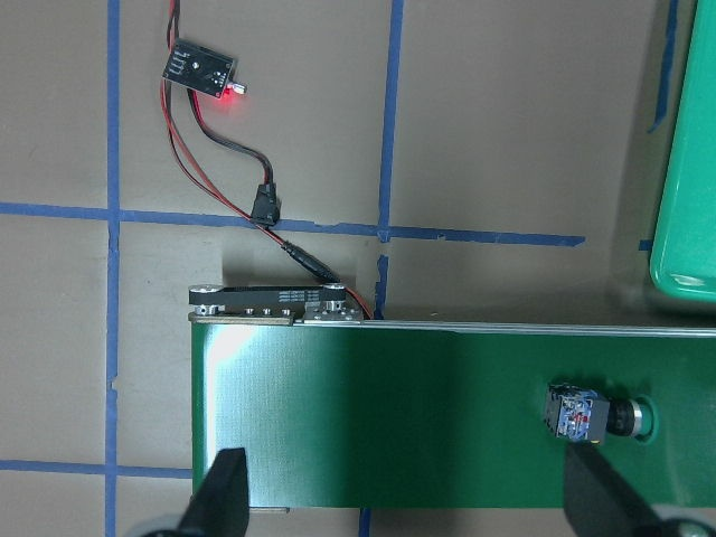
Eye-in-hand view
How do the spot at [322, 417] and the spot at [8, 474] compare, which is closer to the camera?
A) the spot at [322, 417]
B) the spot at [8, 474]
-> A) the spot at [322, 417]
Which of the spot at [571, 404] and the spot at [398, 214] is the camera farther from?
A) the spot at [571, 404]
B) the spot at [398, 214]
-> B) the spot at [398, 214]
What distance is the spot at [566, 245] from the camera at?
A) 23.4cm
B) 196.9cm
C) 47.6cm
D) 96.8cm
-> C) 47.6cm
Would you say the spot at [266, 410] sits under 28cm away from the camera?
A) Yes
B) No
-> B) No
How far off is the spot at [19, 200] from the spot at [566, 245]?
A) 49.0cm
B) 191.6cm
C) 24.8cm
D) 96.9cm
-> A) 49.0cm
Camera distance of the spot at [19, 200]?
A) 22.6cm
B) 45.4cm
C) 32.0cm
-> B) 45.4cm
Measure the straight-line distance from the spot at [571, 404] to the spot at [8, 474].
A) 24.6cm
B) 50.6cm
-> B) 50.6cm
